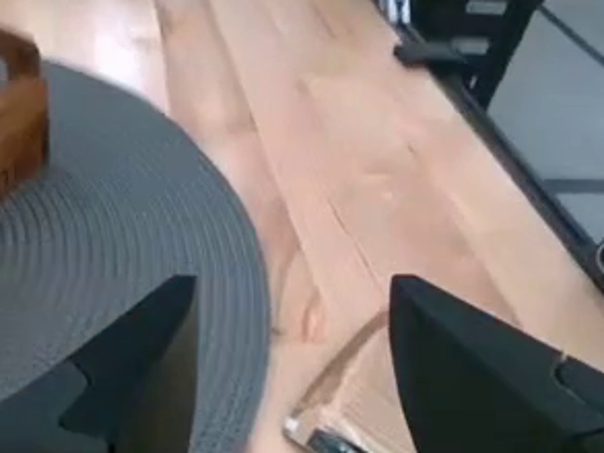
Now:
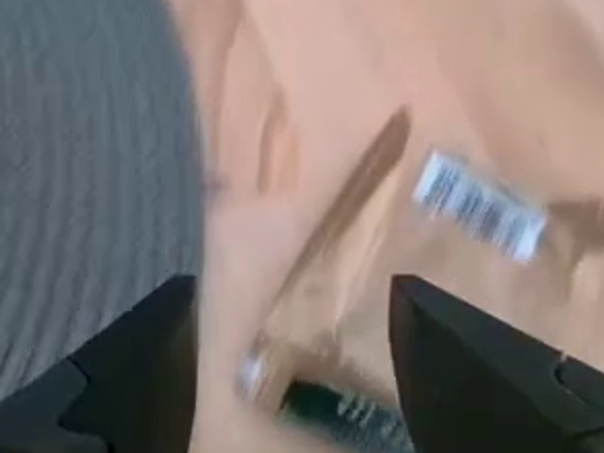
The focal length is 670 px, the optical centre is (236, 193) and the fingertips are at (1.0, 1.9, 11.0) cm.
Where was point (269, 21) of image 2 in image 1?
[312, 255]
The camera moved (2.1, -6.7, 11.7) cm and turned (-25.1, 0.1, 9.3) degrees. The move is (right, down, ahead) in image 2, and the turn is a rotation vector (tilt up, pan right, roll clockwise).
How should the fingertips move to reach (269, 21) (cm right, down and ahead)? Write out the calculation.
Match in image 1: (312, 255)
Lens distortion: small
With the camera's turn undone = (312, 255) rotated by (25.1, -0.1, -9.3) degrees = (300, -61)
Shift in y = -61 - 21 = -82 px
Pixels from centre = -61 - 193 = -254 px
Depth = (focal length × move down - pixels from centre × move ahead) / shift = (670 × (-6.7) - (-254) × 11.7) / (-82) = (-4489 - (-2971.8)) / (-82) = -1517.2 / (-82) = 18.5 cm
Right of the camera = (x - centre x) × depth / focal length = (269 - 236) × 18.5 / 670 = 0.9 cm
Down from the camera = (y - centre y) × depth / focal length = (21 - 193) × 18.5 / 670 = -4.7 cm
Offset = (right, down, depth) - fingertips = (0.9, -4.7, 18.5) - (1.0, 1.9, 11.0) = (-0.1, -6.6, 7.5) cm
Is that point where the fingertips would close? no
